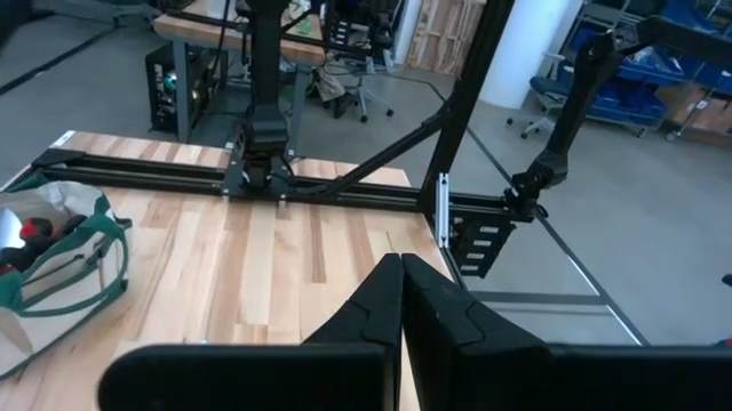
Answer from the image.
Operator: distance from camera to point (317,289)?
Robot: 60.9 cm
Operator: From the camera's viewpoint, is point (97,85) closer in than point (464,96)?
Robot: no
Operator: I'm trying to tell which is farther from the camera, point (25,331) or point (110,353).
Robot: point (110,353)
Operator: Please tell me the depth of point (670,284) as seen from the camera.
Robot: 228.6 cm
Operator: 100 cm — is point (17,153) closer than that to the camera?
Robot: no
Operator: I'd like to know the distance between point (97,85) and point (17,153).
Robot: 106.8 cm
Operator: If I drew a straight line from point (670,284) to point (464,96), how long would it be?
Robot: 245.0 cm
